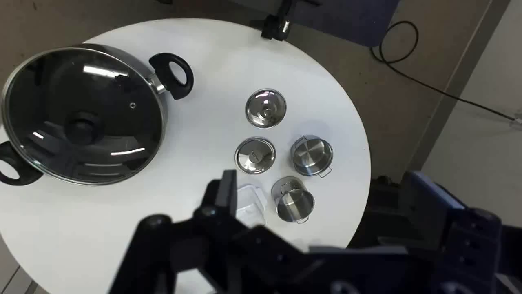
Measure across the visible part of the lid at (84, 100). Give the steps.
Actual size ≈ 25.8 cm
Endpoints: (76, 182), (89, 49)
Size in the image = sqrt((89 - 76)^2 + (182 - 49)^2) = 134 px
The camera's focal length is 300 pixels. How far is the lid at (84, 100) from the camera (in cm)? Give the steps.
Distance = focal length * actual size / size in the image = 300 * 25.8 / 134 = 57.8 cm
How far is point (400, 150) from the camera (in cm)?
173.3
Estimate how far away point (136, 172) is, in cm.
60.3
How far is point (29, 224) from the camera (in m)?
0.70
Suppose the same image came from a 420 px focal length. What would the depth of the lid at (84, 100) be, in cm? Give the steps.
Distance = focal length * actual size / size in the image = 420 * 25.8 / 134 = 80.9 cm
